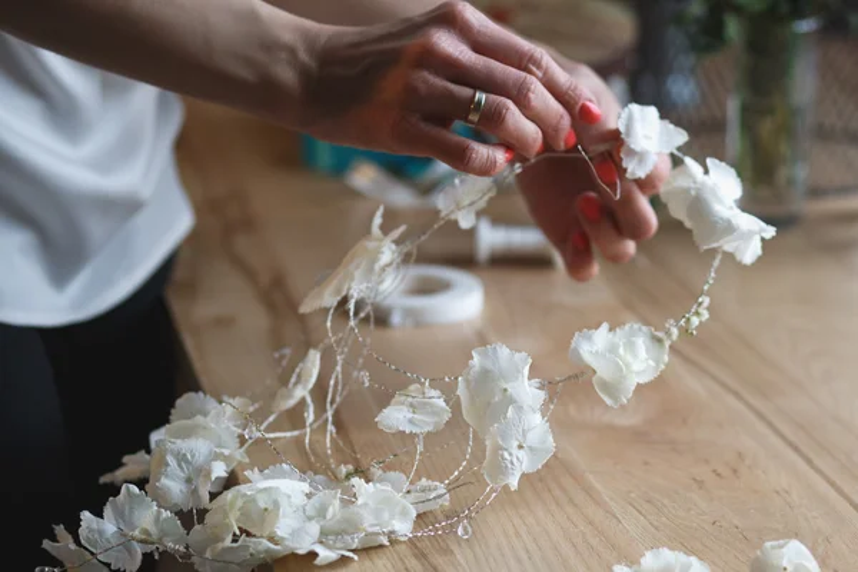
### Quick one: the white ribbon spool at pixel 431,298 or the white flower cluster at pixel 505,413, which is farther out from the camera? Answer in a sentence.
The white ribbon spool is the more distant one.

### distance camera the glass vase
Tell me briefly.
About 1.65 meters.

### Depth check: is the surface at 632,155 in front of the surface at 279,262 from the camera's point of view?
Yep.

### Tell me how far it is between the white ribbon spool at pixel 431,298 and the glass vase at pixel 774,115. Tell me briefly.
Around 0.42 meters, point to point.

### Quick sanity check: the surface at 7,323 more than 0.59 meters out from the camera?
Yep.

